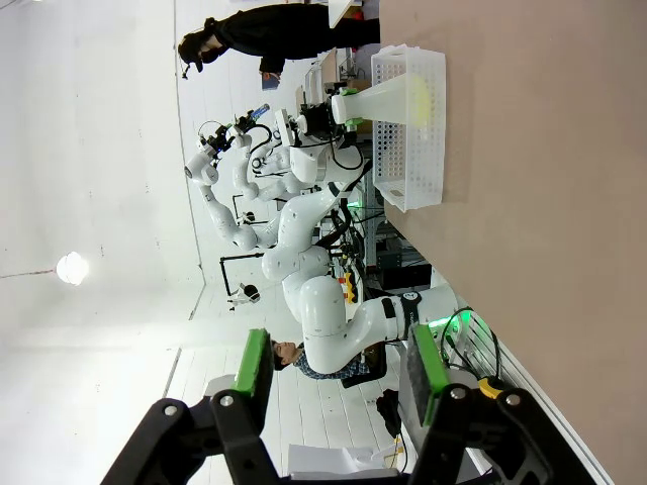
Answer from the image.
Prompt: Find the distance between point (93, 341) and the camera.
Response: 3.77 metres

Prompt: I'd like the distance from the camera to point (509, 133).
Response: 0.41 metres

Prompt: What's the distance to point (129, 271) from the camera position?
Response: 4.90 metres

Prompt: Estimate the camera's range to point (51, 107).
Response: 3.85 metres

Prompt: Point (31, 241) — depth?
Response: 4.30 metres

